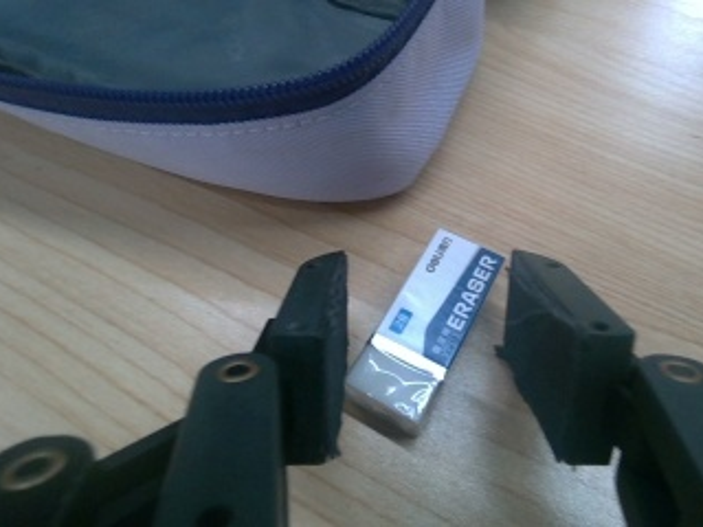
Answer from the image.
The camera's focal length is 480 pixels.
From this vantage point, how far off is pixel (471, 359)?

Around 0.106 m

What is the distance between the camera and pixel (651, 157)?

Around 0.133 m

distance camera pixel (477, 262)

Around 0.106 m

Work out how far pixel (398, 354) is from the camera's viewpoint.

Around 0.097 m

Does the gap between the lens and pixel (350, 352) exceed 0.06 m?

Yes

What's the depth of pixel (372, 385) in this frame?

Around 0.095 m

Tell me the distance from the viewpoint to pixel (346, 130).

Around 0.103 m

